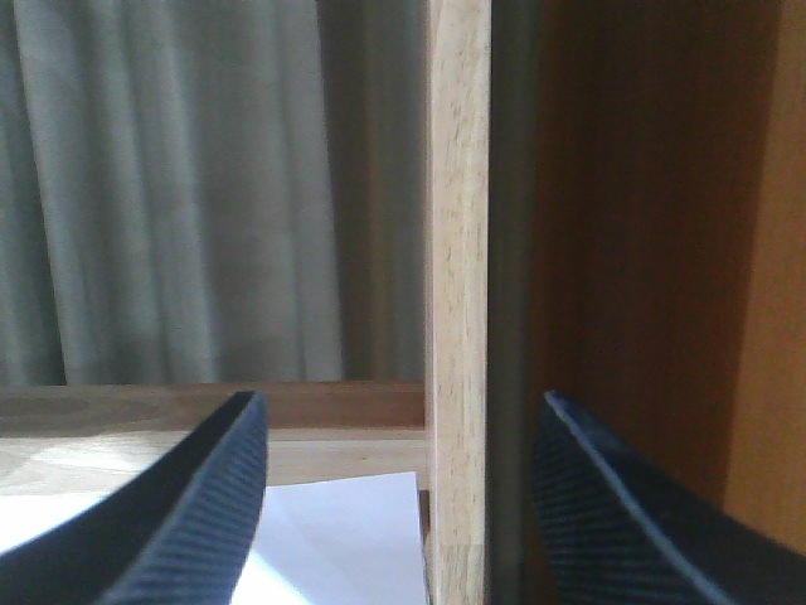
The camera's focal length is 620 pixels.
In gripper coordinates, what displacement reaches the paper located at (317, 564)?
0.039 m to the left, 0.161 m down, 0.128 m forward
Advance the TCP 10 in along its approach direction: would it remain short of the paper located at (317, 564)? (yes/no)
No
